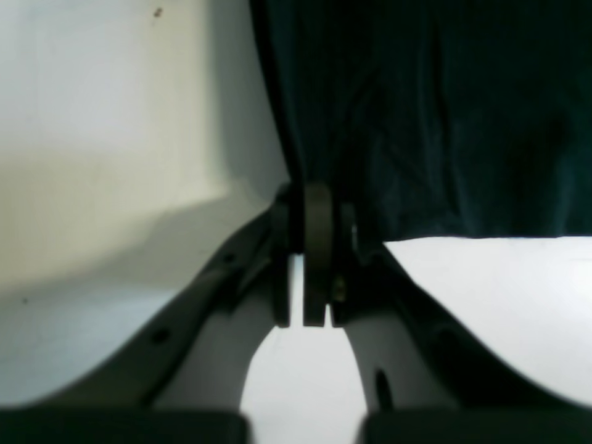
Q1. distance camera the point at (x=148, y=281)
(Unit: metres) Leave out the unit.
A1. 0.111

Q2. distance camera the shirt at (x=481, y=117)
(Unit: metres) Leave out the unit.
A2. 0.131

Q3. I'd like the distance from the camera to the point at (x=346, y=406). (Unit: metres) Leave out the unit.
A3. 0.124

